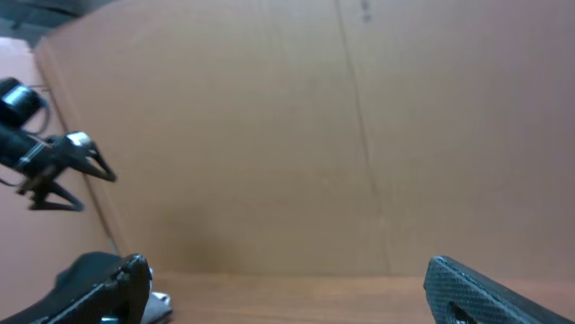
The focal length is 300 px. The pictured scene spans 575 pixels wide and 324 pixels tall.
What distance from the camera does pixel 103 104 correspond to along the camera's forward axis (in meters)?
0.86

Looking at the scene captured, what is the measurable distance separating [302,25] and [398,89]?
9.06 inches

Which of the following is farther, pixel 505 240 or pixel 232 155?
pixel 232 155

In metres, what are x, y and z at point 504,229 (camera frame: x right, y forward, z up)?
(0.406, 0.551, -0.126)

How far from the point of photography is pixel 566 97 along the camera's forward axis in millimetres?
477

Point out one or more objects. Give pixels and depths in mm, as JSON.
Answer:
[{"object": "brown cardboard wall", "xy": [316, 126], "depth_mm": 641}]

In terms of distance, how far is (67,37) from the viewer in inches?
33.26

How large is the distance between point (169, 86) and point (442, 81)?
625 mm

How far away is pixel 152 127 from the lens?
0.81 metres

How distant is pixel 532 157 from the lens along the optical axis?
1.679 ft

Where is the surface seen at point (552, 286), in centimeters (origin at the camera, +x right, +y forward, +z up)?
(46.6, 51.7, -21.8)

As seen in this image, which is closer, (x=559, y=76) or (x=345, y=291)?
(x=559, y=76)

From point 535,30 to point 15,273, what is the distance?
4.245 feet

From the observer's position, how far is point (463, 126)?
0.54 meters

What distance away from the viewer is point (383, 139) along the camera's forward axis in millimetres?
598

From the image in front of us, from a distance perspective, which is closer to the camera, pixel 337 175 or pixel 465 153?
pixel 465 153

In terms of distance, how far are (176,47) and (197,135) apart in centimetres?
22.0

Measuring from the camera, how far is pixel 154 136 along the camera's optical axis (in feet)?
2.67
